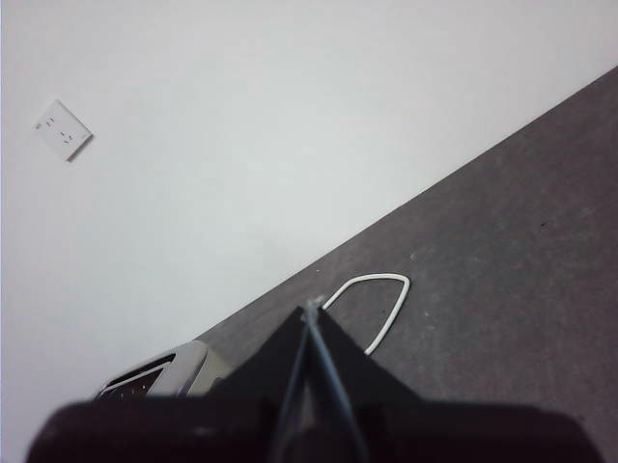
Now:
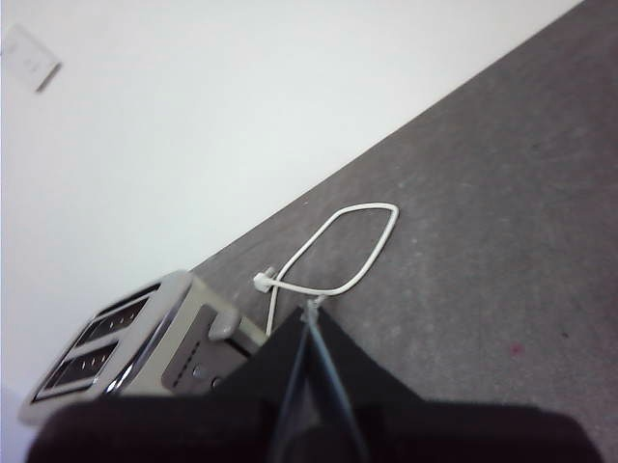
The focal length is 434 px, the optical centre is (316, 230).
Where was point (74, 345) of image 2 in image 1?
hidden
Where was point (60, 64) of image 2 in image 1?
[92, 135]
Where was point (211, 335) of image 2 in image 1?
hidden
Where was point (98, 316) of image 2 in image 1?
[108, 386]
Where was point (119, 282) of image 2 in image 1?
[128, 345]
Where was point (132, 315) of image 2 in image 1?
[145, 386]
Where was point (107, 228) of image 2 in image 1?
[122, 290]
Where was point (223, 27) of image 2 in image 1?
[246, 107]
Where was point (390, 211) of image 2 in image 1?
[402, 282]
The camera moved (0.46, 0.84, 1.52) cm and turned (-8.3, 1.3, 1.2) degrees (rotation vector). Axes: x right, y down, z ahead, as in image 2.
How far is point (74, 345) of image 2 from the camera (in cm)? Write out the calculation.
Match in image 1: hidden, so can't triangulate
Depth by eye ≈ 48.3 cm
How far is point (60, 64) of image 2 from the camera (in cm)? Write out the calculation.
Match in image 1: (92, 135)
Lens distortion: small
Without the rotation = (92, 135) rotated by (8.3, -1.3, -1.2) degrees = (67, 70)
Shift in x = 67 - 60 = 7 px, too small to triangulate
Depth by eye ≈ 75.2 cm
